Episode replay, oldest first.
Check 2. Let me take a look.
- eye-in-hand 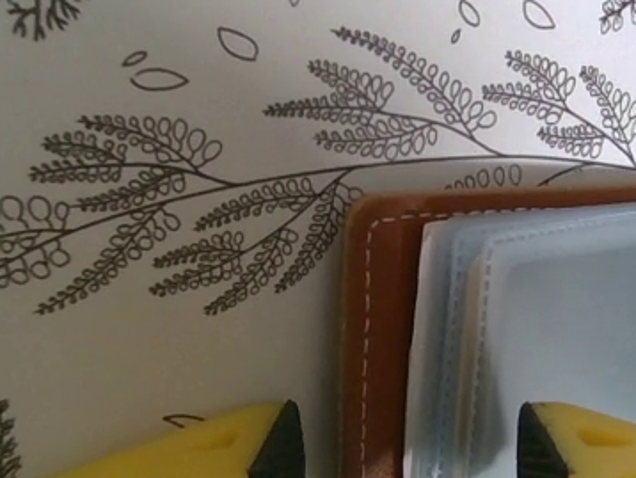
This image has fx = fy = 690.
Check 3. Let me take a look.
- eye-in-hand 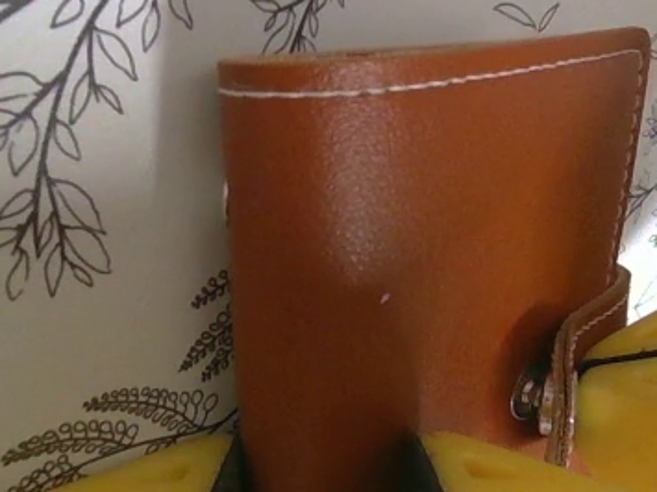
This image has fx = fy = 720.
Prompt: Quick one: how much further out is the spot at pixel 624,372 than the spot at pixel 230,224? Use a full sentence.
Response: The spot at pixel 624,372 sits deeper in the scene than the spot at pixel 230,224, by 27 mm.

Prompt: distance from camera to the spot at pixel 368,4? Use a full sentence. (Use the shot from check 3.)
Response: In camera coordinates, the spot at pixel 368,4 has a depth of 93 mm.

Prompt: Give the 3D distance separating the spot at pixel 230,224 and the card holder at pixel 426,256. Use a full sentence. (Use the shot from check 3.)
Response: As the crow flies, the spot at pixel 230,224 to the card holder at pixel 426,256 is 23 mm.

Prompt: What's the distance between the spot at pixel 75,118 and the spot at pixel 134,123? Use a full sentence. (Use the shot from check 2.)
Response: The spot at pixel 75,118 and the spot at pixel 134,123 are 6 mm apart.

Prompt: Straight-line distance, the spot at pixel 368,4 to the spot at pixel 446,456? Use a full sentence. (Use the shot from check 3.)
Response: Measured point to point, the spot at pixel 368,4 and the spot at pixel 446,456 are 57 mm apart.

